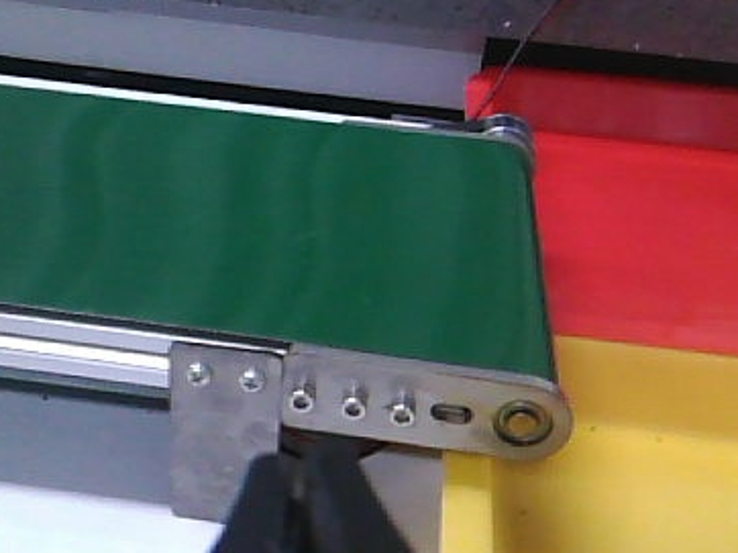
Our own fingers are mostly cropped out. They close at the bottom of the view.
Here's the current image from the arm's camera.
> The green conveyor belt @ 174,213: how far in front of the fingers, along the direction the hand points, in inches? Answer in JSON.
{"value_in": 9.1}
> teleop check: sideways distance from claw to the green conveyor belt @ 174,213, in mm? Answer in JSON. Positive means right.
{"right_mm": -46}
